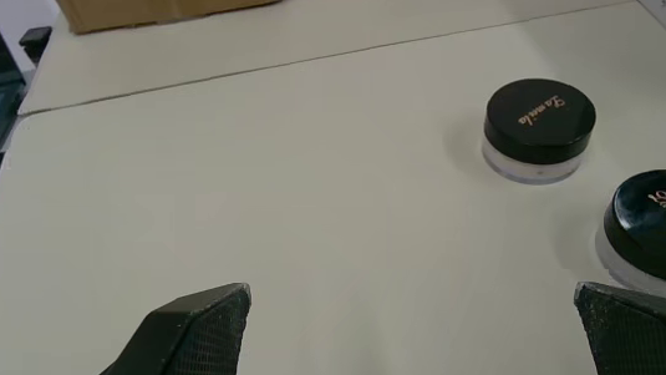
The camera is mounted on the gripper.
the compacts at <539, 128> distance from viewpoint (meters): 0.229
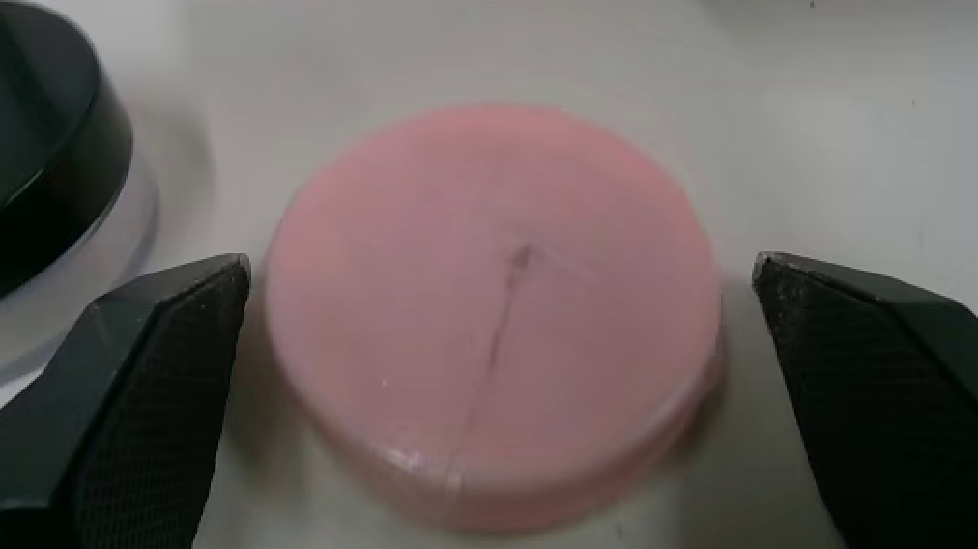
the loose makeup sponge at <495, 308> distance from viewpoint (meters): 0.088
